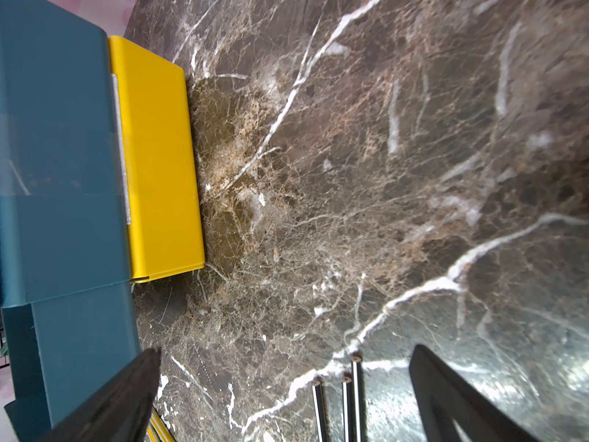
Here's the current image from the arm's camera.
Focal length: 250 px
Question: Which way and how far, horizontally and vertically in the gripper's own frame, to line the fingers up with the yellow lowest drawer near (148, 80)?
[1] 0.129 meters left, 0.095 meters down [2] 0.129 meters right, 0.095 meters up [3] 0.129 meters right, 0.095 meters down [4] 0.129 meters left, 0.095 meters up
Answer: 4

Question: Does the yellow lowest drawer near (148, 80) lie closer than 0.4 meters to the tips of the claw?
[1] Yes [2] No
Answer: 1

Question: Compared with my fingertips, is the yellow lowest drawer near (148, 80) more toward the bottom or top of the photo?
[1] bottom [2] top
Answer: 2

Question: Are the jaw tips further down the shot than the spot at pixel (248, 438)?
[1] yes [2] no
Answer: 2

